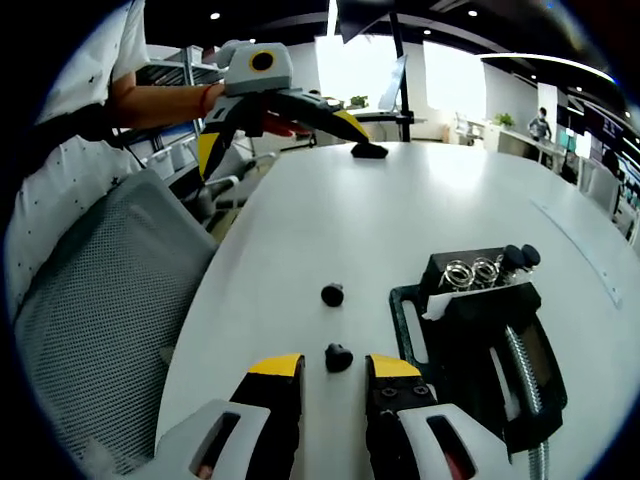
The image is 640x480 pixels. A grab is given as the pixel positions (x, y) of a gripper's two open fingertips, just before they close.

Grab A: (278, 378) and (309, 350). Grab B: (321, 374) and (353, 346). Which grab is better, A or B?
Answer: B

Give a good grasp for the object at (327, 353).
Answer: [[310, 364], [368, 351]]

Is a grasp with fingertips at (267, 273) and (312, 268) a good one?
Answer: No

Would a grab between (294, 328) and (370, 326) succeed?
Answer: No

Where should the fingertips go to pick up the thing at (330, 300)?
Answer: [[310, 299], [356, 292]]

